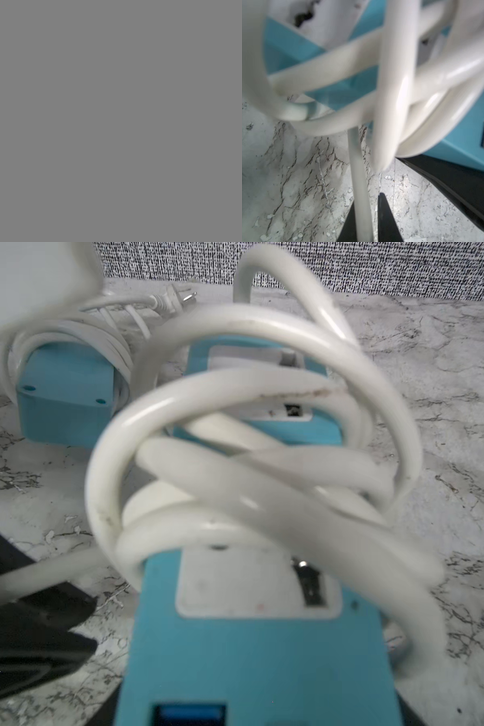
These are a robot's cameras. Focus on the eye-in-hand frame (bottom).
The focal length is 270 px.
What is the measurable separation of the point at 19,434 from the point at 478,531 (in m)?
0.393

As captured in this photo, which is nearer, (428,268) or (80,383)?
(80,383)

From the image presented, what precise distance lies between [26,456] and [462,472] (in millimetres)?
374

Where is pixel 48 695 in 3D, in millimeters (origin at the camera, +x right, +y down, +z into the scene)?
(-108, 110, 160)

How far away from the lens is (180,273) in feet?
1.242

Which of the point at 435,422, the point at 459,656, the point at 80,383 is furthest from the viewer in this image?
the point at 435,422

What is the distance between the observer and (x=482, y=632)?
16.0 cm

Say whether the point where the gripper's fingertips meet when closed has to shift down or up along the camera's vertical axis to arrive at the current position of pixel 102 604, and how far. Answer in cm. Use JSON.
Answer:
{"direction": "down", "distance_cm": 2.4}

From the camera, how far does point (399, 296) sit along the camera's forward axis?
35.4 cm

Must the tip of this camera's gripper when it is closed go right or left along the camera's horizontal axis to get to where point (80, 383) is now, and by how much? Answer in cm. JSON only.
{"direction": "left", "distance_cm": 12.0}

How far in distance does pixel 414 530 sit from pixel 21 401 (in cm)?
27.5

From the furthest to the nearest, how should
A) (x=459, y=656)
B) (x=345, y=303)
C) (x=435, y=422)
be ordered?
(x=345, y=303), (x=435, y=422), (x=459, y=656)

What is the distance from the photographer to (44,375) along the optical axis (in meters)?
0.184

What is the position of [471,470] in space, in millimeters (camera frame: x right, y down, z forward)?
(192, -11, 216)

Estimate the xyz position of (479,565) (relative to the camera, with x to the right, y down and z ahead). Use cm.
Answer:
(16.4, 5.3, 17.9)

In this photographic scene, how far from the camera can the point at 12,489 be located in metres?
0.229

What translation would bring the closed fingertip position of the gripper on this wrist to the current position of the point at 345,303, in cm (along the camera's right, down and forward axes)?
(13.1, -27.6, 25.7)

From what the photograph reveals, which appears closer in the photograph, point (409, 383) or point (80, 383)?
point (80, 383)

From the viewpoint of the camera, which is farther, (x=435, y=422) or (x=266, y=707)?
(x=435, y=422)

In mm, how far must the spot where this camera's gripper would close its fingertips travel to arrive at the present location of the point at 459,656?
141

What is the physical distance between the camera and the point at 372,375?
66 millimetres

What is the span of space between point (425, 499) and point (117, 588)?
23.5cm

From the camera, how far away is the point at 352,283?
1.128ft

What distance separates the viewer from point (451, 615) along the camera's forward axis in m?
0.166

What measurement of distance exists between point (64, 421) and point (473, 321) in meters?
0.459

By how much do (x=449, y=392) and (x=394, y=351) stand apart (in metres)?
0.075

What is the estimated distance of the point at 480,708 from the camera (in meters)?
0.143
